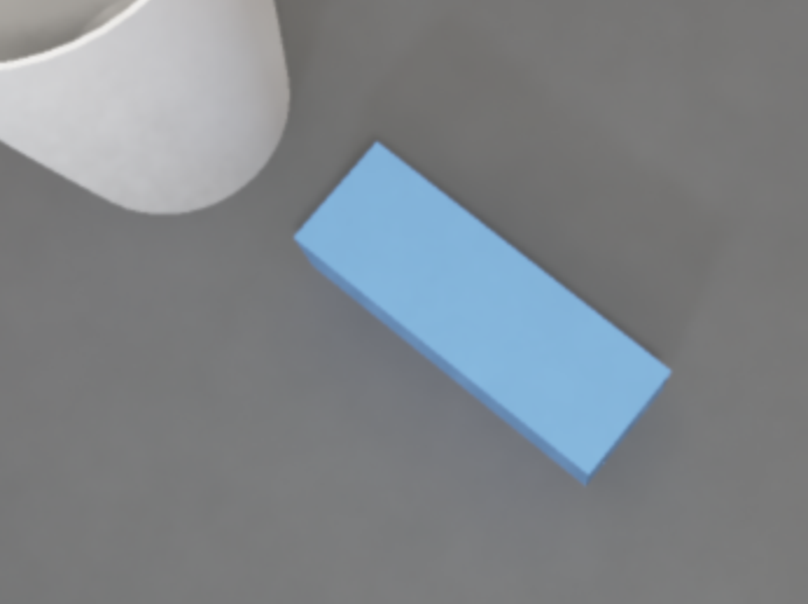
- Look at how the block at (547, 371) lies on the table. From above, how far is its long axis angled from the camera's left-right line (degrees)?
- 40°
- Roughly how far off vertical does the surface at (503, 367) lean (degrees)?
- 90°
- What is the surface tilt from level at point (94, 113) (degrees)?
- 85°
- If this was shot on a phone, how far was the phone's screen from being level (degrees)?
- 14°
